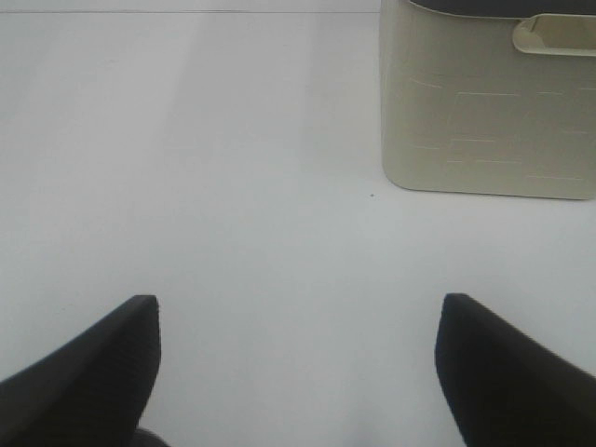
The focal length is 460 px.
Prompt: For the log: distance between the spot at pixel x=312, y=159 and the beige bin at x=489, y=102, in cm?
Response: ~18.3 cm

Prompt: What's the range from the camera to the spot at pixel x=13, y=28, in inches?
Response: ~25.4 in

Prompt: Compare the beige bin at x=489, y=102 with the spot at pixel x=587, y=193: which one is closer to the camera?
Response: the beige bin at x=489, y=102

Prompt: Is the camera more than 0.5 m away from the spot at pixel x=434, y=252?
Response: no

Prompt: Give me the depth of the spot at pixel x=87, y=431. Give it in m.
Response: ~0.082 m

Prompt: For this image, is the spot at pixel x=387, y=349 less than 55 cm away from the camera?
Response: yes

